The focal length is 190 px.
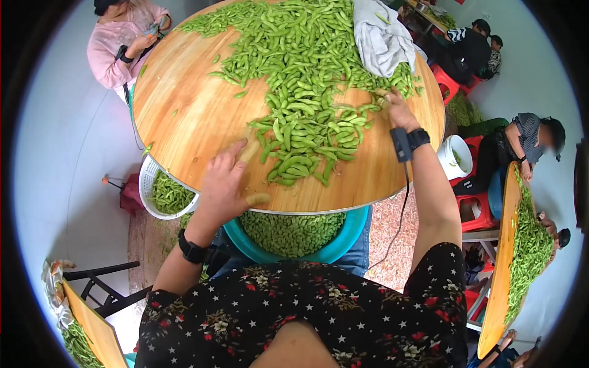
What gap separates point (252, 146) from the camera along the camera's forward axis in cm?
30.5

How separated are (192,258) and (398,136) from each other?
17.81 inches

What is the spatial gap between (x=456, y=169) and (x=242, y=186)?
132.1 centimetres

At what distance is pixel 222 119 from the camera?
370 mm

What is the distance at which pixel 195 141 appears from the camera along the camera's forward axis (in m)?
0.352

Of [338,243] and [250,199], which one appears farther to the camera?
[338,243]

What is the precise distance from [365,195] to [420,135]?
17.8 centimetres

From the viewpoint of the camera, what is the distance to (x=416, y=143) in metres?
0.329

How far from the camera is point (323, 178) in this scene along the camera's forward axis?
368mm

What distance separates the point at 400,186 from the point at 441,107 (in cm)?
42.1

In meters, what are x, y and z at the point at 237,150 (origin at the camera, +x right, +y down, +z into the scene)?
(-0.112, -0.062, 0.312)

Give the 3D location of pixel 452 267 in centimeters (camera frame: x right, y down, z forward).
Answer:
(20.8, 11.2, 17.9)

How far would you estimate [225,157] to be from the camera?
0.298 metres

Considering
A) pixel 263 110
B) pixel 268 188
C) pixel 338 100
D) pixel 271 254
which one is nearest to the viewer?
pixel 268 188

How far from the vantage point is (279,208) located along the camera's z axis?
34.8 cm

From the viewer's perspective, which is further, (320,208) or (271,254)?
(271,254)

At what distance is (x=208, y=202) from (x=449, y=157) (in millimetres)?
1351

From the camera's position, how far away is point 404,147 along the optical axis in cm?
32.7

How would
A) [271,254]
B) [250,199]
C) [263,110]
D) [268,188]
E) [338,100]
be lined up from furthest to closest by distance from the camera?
[271,254] → [338,100] → [263,110] → [268,188] → [250,199]

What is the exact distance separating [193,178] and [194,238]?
4.93 inches

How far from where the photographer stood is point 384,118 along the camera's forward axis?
43.2 centimetres

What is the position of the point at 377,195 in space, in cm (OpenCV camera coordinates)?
(16.3, 2.0, 38.2)

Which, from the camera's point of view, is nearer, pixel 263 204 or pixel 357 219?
pixel 263 204
